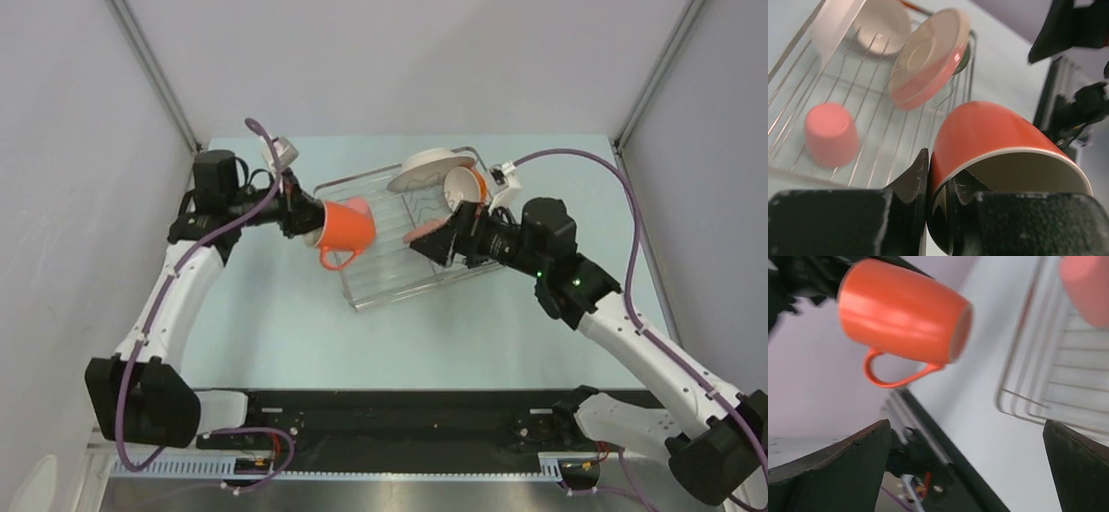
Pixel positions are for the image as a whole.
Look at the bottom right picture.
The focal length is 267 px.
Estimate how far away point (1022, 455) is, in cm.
44.9
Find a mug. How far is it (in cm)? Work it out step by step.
Pixel: (902, 313)
Edges: (838, 308), (961, 352)
Size in the image = √((961 - 838)² + (352 - 308)²) = 131 px
True size ≈ 11.3 cm
Distance = focal length · true size / size in the image = 267 · 11.3 / 131 = 23.0 cm
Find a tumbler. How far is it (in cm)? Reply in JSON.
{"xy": [1099, 283], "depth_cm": 31.9}
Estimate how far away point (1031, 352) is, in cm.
49.9
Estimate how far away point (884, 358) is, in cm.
77.8
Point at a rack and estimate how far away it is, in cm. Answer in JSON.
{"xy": [1026, 407], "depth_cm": 47.2}
